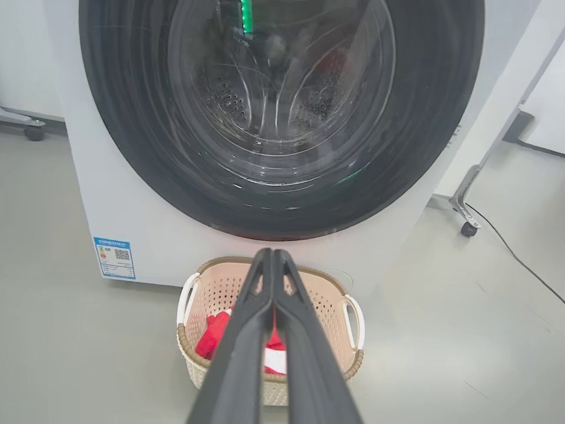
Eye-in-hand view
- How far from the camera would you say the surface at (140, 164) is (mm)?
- approx. 381 mm
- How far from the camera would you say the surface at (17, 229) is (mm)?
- approx. 606 mm
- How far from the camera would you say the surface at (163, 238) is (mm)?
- approx. 494 mm
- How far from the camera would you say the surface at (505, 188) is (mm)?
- approx. 1642 mm
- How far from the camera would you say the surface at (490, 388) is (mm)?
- approx. 584 mm
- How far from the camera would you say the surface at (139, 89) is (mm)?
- approx. 340 mm
